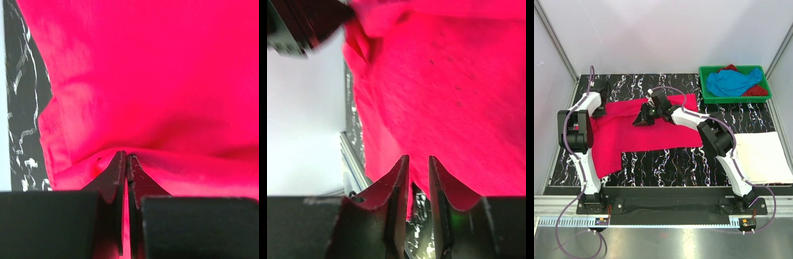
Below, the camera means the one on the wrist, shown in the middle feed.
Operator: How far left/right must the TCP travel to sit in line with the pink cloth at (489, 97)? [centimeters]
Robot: Right: 5.4 cm.
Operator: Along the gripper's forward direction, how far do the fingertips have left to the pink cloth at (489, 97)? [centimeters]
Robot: 4.1 cm.
